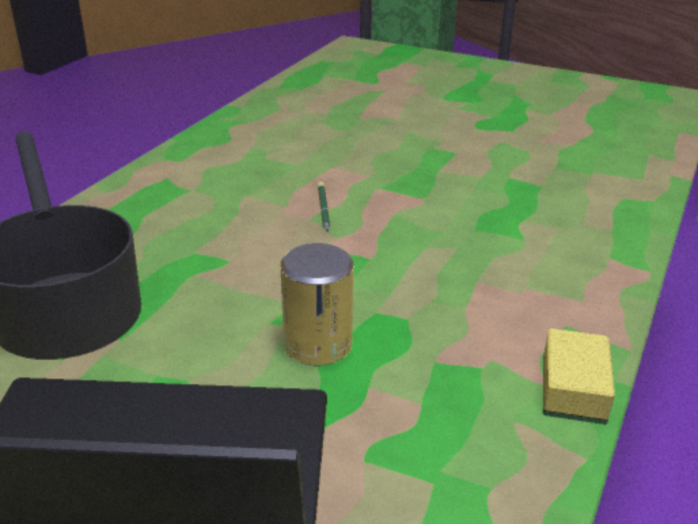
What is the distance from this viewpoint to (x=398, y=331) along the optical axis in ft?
2.892

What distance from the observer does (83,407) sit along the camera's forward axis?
755 millimetres

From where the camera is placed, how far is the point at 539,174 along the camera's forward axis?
1.216 m

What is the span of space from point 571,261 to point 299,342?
392 mm

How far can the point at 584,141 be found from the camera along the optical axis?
132.0 centimetres

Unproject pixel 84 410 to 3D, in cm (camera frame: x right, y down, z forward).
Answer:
(-25.2, 14.2, 75.2)

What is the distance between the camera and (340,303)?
0.793 meters

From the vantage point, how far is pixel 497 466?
71.7 cm

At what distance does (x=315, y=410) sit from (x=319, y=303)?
0.104 meters

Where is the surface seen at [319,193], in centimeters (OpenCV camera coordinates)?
(-4.2, -9.8, 113.8)

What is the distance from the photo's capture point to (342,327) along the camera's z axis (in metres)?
0.813

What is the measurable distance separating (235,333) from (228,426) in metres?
0.158

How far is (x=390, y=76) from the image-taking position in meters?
1.576

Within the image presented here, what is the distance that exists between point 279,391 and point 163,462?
0.314 metres

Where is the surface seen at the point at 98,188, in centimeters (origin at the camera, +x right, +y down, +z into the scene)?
(-36.8, -10.9, 116.4)

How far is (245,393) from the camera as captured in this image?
776 millimetres
